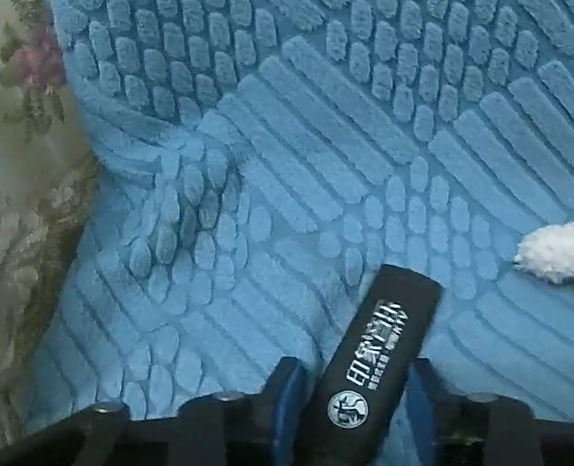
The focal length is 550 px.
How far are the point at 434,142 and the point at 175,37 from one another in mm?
105

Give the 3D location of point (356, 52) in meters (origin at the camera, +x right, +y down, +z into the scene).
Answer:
(0.024, -0.064, 0.187)

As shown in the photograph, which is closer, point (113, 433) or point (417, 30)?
point (113, 433)

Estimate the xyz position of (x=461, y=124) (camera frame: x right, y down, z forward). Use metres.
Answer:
(0.066, -0.042, 0.201)

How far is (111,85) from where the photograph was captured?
0.641 ft

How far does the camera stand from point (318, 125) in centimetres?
20.7

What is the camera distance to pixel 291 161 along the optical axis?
0.706 ft

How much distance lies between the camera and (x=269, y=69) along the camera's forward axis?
0.645ft

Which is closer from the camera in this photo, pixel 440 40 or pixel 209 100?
pixel 440 40

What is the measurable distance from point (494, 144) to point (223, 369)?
0.132 meters

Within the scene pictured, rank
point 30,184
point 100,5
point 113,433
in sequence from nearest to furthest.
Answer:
1. point 113,433
2. point 100,5
3. point 30,184

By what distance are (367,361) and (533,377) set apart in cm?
5.9

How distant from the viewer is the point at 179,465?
77 millimetres

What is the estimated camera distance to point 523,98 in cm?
18.9

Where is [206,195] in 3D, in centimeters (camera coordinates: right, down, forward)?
(-3.2, -1.5, 21.9)

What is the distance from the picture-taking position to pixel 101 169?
0.745 feet

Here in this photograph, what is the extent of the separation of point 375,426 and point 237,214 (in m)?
0.100

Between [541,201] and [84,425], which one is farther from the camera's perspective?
[541,201]

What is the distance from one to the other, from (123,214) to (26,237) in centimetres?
4.3

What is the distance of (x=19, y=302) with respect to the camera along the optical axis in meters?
0.192

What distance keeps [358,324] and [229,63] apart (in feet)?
0.346

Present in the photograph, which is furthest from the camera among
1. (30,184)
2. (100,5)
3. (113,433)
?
(30,184)

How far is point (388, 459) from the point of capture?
16.2 centimetres
